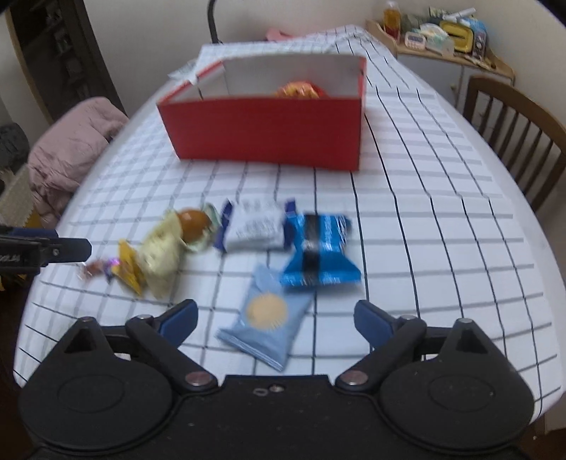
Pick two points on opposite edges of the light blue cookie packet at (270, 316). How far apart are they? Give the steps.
Actual size ≈ 5.3 cm
Edges: (243, 302), (297, 331)
Size in the image = √((297 − 243)² + (331 − 302)²) = 61 px
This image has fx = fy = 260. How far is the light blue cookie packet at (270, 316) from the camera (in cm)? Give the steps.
Distance from the camera = focal length × actual size ÷ size in the image = 260 × 5.3 ÷ 61 = 22.6 cm
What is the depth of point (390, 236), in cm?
26.4
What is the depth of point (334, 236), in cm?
22.9
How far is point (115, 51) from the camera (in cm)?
86.0
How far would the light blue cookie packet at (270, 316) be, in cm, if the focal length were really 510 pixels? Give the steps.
Distance from the camera = focal length × actual size ÷ size in the image = 510 × 5.3 ÷ 61 = 44.3 cm
